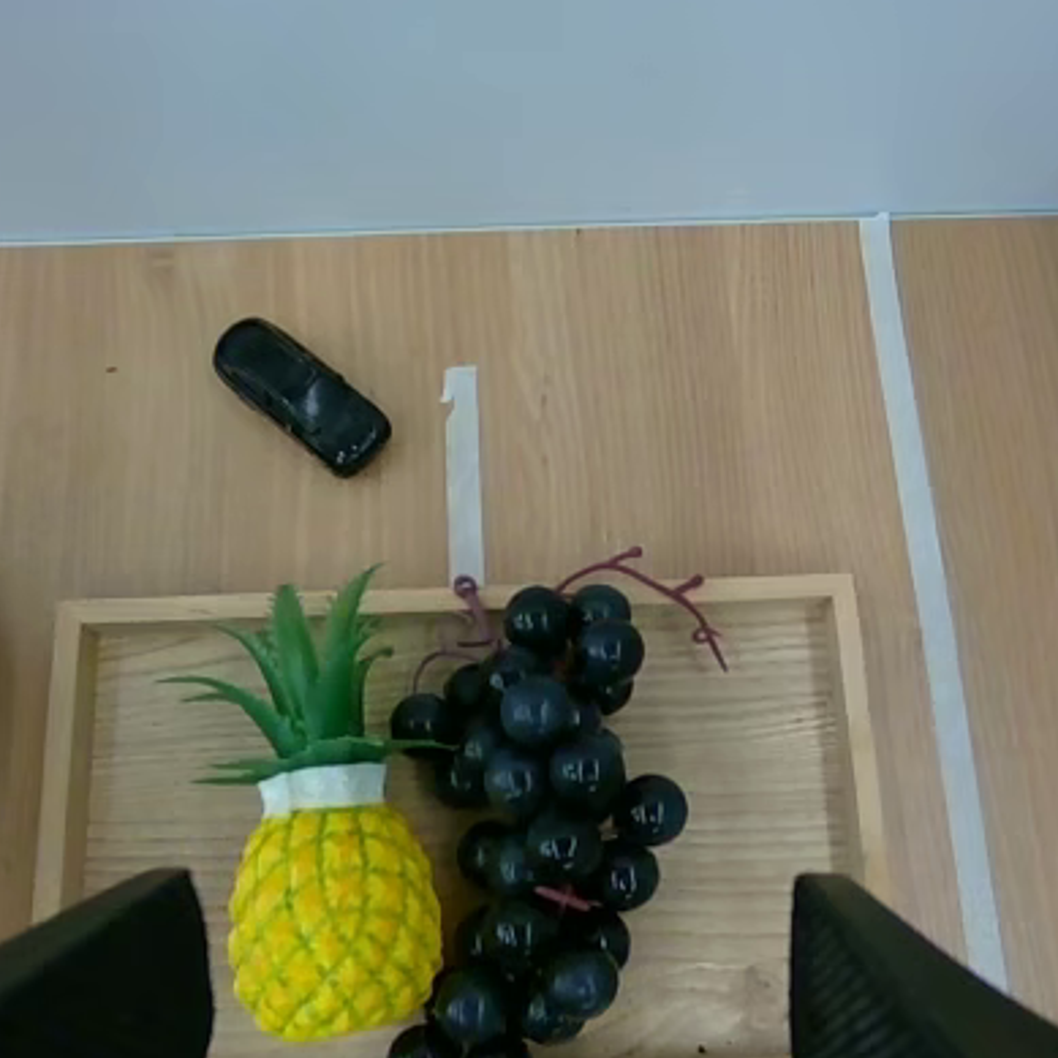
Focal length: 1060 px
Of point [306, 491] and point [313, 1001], point [313, 1001] is higher.
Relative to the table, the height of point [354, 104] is 6.7 centimetres.
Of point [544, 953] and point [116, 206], point [116, 206] is lower.
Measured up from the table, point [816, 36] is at 9.1 centimetres.
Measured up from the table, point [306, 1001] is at 6.3 centimetres.
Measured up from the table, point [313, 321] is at 0.0 centimetres.
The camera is 35.8 centimetres above the table.
